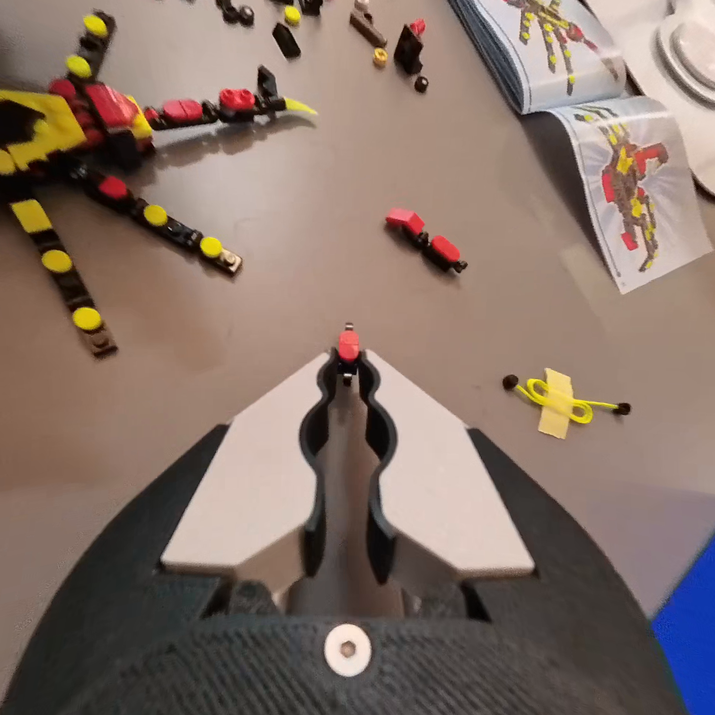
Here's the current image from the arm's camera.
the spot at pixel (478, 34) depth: 257 mm
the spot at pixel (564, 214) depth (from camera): 239 mm
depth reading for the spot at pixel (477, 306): 198 mm
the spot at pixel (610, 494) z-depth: 187 mm
